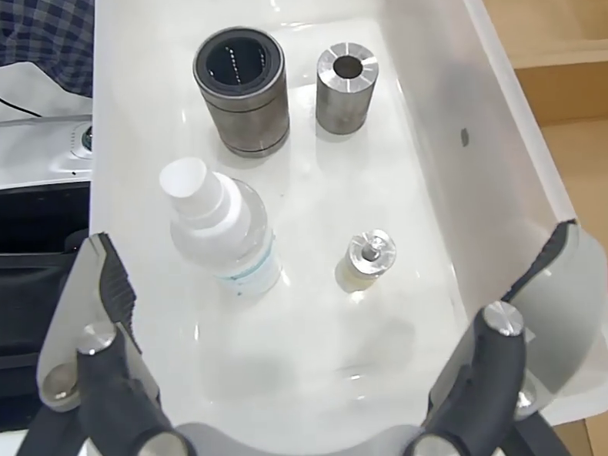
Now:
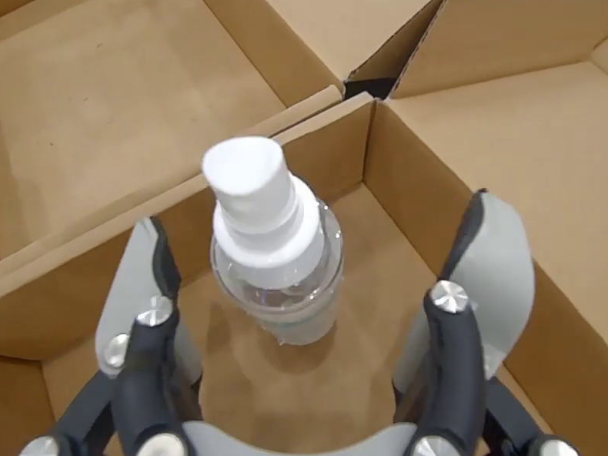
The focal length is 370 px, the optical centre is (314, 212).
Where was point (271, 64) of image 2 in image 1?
out of view
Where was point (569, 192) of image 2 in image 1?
out of view
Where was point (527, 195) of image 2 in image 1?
out of view
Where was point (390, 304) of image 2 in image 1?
out of view
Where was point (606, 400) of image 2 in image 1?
out of view
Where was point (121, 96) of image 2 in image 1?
out of view
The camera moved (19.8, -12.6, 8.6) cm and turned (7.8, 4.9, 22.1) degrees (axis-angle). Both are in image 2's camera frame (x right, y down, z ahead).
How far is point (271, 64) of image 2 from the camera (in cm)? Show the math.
In image 1: out of view, so can't triangulate
Estimated depth ≈ 24.0 cm
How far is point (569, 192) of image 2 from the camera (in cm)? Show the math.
In image 1: out of view, so can't triangulate
Estimated depth ≈ 15.9 cm
